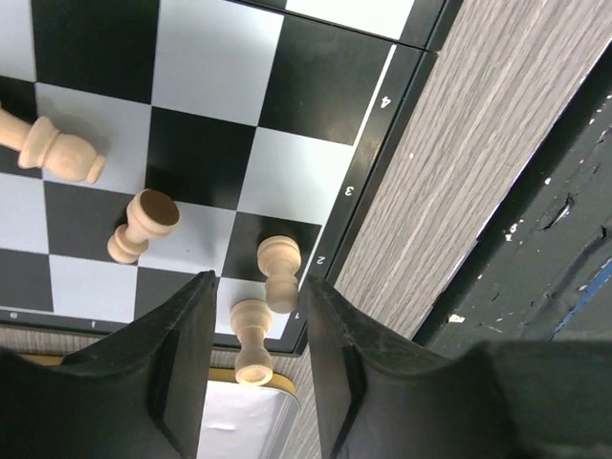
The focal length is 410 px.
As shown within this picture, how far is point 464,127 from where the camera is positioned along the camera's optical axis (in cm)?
15.5

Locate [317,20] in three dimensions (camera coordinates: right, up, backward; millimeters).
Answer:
(3, 56, -111)

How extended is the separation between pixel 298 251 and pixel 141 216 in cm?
5.8

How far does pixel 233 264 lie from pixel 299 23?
87mm

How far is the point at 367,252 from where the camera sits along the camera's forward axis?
0.185 metres

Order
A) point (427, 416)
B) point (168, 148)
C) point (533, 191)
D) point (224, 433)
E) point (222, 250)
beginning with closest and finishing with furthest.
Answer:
1. point (427, 416)
2. point (168, 148)
3. point (222, 250)
4. point (533, 191)
5. point (224, 433)

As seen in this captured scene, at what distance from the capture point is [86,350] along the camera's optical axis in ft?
0.247

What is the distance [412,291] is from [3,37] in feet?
0.601

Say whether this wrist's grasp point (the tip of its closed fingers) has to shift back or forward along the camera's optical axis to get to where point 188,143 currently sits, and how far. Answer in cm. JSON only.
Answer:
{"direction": "back", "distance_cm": 2.3}

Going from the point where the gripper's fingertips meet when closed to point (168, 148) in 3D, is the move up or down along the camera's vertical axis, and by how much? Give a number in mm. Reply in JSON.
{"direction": "up", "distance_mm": 44}

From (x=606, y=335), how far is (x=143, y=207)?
247 millimetres

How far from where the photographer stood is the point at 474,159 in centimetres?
16.3

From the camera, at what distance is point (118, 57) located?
0.353ft

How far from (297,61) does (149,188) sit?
6.2 cm

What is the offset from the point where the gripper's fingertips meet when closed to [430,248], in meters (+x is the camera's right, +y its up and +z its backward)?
(0.072, 0.010, -0.040)

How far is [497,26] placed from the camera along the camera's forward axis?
0.135 m

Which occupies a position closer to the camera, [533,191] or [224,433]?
[533,191]

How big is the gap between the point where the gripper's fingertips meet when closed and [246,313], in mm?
23

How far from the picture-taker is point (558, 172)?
0.172 metres

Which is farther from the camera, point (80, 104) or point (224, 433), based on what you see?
point (224, 433)

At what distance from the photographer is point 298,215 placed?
14.8 cm

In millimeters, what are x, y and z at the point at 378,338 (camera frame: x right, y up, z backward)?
(15, -23, -88)

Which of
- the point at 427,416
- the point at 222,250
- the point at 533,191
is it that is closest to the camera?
the point at 427,416

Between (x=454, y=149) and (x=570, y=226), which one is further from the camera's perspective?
(x=570, y=226)

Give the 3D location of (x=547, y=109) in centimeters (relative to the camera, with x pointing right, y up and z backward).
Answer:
(8.6, 4.3, -15.5)

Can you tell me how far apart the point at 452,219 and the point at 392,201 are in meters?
0.029

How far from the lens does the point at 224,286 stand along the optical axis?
0.163 metres
